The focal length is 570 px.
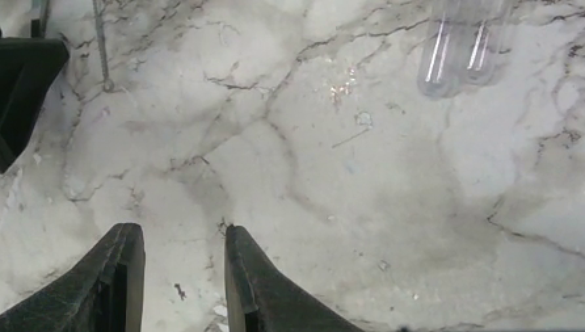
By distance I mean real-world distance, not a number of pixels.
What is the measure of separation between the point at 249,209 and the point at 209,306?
0.187 feet

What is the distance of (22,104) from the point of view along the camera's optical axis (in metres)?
0.283

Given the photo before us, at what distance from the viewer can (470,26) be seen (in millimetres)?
213

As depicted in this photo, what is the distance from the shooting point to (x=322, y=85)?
24.3 cm

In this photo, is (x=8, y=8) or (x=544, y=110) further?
(x=8, y=8)

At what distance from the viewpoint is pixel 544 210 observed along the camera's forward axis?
0.209 metres

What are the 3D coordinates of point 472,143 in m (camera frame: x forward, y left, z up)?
(0.217, -0.064, 0.008)

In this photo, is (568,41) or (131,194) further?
(131,194)

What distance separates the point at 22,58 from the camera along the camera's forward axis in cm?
27.6

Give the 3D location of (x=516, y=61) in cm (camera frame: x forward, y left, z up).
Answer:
(20.8, -7.5, 3.6)

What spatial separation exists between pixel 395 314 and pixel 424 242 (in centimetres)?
3.3

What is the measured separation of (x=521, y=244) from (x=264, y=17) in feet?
0.449

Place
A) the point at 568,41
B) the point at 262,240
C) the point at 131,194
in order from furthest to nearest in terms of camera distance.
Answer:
the point at 131,194, the point at 262,240, the point at 568,41

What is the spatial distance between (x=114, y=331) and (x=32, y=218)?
11.11 inches

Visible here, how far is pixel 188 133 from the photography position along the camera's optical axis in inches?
10.98

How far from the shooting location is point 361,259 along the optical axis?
24.2 centimetres

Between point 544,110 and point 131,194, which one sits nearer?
point 544,110

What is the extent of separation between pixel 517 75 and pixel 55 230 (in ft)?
0.871

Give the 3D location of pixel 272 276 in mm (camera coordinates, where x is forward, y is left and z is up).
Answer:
(106, 4, -20)

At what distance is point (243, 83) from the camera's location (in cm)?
26.1

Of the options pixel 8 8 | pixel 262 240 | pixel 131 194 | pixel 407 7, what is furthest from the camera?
pixel 8 8

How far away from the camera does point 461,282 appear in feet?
0.734

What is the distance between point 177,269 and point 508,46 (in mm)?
182
